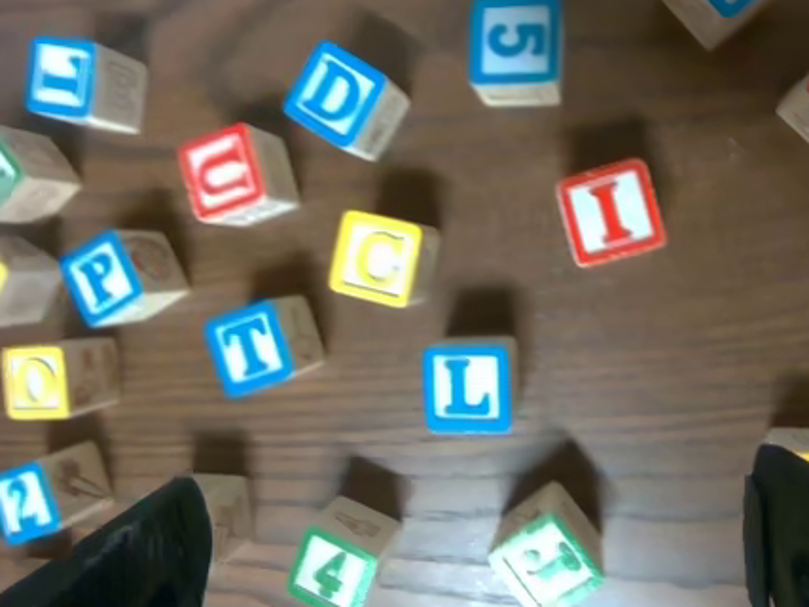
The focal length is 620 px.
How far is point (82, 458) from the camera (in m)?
0.273
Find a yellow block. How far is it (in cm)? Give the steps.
Position in the image: (379, 243)
Edges: (367, 301), (385, 217)
Size in pixels = √((385 - 367)² + (301 - 217)²) = 86 px
Real size ≈ 3.1 cm
Depth = focal length × real size / size in pixels = 620 × 3.1 / 86 = 22.3 cm
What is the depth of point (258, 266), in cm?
26.2
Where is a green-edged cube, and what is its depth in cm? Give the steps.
Position in the image: (544, 556)
Edges: (508, 584), (589, 521)
Size in pixels = √((589 - 508)² + (584 - 521)²) = 103 px
Real size ≈ 3.7 cm
Depth = focal length × real size / size in pixels = 620 × 3.7 / 103 = 22.3 cm
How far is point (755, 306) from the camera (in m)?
0.223
